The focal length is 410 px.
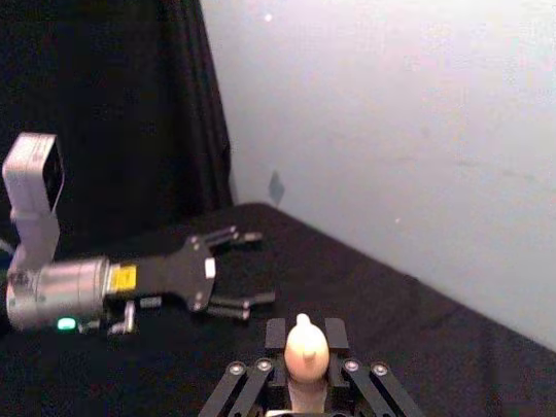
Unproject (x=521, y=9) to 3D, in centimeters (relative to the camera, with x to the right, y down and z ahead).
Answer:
(21.6, -17.6, 34.9)

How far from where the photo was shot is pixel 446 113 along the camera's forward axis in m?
0.445

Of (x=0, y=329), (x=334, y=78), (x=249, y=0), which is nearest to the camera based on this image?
(x=0, y=329)

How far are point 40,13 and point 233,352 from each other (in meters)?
0.748

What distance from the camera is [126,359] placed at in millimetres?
471

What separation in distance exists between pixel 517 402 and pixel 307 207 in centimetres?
46.7

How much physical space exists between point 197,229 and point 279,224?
16.8cm

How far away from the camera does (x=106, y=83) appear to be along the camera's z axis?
864 millimetres

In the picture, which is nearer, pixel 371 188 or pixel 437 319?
pixel 437 319

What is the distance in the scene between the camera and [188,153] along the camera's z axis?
971 millimetres

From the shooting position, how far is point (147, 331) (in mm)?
519

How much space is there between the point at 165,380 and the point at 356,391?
14.31 inches

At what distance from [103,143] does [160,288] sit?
0.634m

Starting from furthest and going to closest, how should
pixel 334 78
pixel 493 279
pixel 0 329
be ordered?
pixel 334 78 → pixel 493 279 → pixel 0 329

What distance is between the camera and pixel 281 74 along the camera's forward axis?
0.702 meters

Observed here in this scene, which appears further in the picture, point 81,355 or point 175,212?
point 175,212

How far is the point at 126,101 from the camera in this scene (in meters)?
0.891

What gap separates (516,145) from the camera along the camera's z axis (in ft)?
1.273

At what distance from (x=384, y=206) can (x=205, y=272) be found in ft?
0.998

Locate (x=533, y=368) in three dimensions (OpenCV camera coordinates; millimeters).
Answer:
(249, 156, 388)

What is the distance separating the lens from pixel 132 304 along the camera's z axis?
14.04 inches

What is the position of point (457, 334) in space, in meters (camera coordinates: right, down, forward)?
(0.199, 0.139, 0.444)

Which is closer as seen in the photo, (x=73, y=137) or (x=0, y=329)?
(x=0, y=329)
